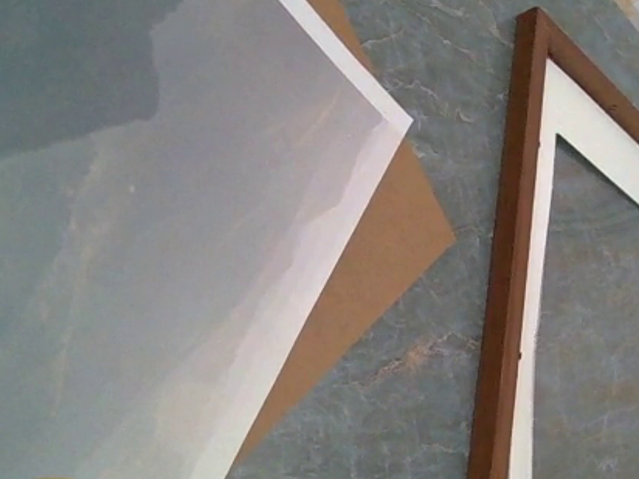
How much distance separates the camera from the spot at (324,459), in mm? 253 mm
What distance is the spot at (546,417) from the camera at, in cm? 35.7 cm
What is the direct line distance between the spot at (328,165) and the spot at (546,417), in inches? 8.4 in
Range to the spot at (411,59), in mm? 325 mm
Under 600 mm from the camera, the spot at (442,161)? Yep
